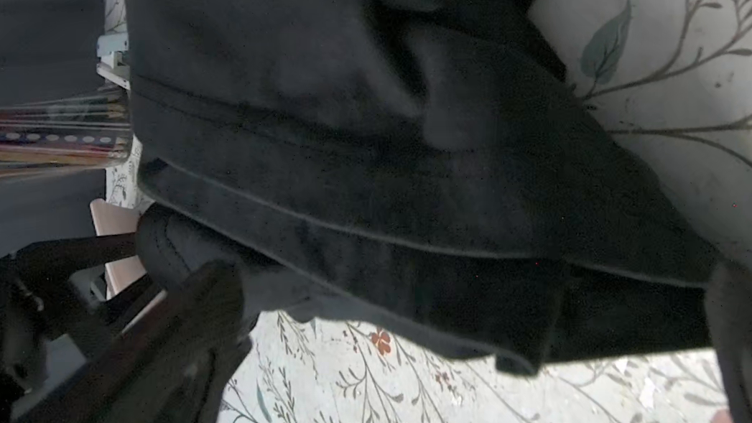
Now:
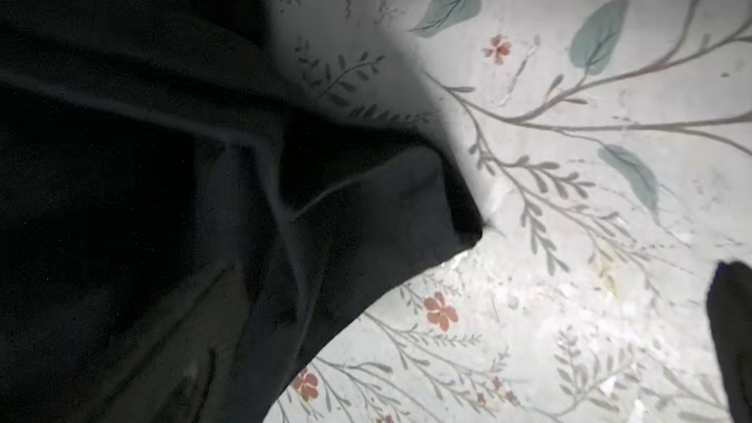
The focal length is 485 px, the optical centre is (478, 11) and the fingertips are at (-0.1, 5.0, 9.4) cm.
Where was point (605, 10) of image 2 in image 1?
[610, 25]
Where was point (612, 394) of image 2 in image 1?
[625, 371]
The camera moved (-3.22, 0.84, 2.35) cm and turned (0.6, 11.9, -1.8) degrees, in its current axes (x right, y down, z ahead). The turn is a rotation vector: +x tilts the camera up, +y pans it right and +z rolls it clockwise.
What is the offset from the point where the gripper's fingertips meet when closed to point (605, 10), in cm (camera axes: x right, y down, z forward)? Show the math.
Same point in image 1: (610, 25)
Lens distortion: small
Without the rotation = (610, 25) rotated by (-0.6, -11.9, 1.8) degrees = (506, 32)
Disparity in x = 506 - 605 = -99 px
Pixels from centre = 506 - 478 = 28 px
Depth = (focal length * move right - pixels from centre * move ahead) / disparity = (485 * (-3.22) - 28 * 2.35) / (-99) = (-1561.7 - 65.8) / (-99) = -1627.5 / (-99) = 16.4 cm
Right of the camera = (x - centre x) * depth / focal length = (605 - 478) * 16.4 / 485 = 4.3 cm
Down from the camera = (y - centre y) * depth / focal length = (10 - 11) * 16.4 / 485 = 0.0 cm
Offset = (right, down, depth) - fingertips = (4.3, 0.0, 16.4) - (-0.1, 5.0, 9.4) = (4.4, -5.0, 7.0) cm
Would closing now pinch that exact spot? no
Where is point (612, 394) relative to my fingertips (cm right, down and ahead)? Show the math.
Same point in image 1: (625, 371)
Lens distortion: small
Without the rotation = (625, 371) rotated by (-0.6, -11.9, 1.8) degrees = (510, 368)
Disparity in x = 510 - 612 = -102 px
Pixels from centre = 510 - 478 = 32 px
Depth = (focal length * move right - pixels from centre * move ahead) / disparity = (485 * (-3.22) - 32 * 2.35) / (-102) = (-1561.7 - 75.2) / (-102) = -1636.9 / (-102) = 16.0 cm
Right of the camera: about 4.5 cm
Down from the camera: about 11.8 cm
Offset = (right, down, depth) - fingertips = (4.5, 11.8, 16.0) - (-0.1, 5.0, 9.4) = (4.6, 6.8, 6.6) cm
Would closing now pinch that exact spot? no
